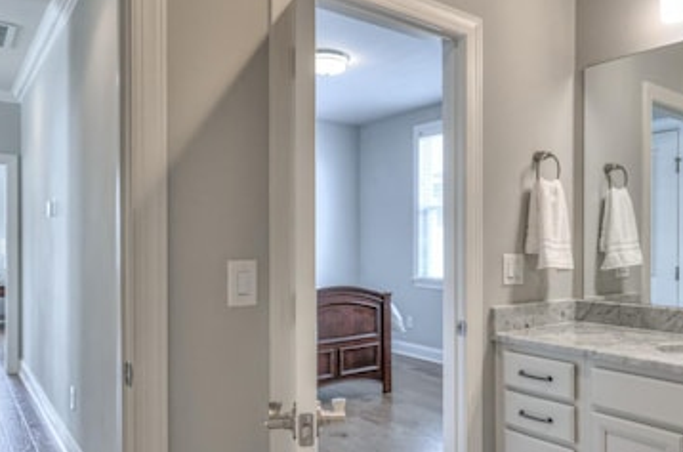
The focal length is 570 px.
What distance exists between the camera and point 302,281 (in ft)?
3.22

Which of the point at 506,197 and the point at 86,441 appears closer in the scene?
the point at 506,197

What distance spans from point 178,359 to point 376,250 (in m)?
5.25

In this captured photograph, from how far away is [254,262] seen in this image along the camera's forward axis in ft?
5.53

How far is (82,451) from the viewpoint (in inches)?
121

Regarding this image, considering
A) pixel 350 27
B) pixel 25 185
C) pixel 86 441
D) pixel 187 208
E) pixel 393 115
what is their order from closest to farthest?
1. pixel 187 208
2. pixel 86 441
3. pixel 350 27
4. pixel 25 185
5. pixel 393 115

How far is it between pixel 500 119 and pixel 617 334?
98cm

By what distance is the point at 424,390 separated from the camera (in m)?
4.66

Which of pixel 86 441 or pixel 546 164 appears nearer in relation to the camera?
pixel 546 164

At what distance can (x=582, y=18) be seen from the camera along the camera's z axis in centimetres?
251

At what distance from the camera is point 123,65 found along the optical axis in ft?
5.04

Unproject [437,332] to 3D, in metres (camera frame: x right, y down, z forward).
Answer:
(1.02, 1.11, 5.78)

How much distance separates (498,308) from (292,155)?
4.79 feet

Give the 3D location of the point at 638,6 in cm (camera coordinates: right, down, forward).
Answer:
(125, -92, 229)

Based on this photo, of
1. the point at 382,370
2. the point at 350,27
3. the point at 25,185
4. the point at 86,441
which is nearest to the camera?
the point at 86,441

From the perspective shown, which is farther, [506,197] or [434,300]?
[434,300]

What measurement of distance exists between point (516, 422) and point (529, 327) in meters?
0.40

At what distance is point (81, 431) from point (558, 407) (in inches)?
97.2

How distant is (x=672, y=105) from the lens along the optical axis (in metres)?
2.22

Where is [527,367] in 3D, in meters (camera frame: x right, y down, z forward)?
(0.70, 0.53, 2.06)

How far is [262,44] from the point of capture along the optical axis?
1705mm

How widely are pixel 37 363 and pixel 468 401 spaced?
3.78 m

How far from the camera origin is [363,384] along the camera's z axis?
16.0 ft
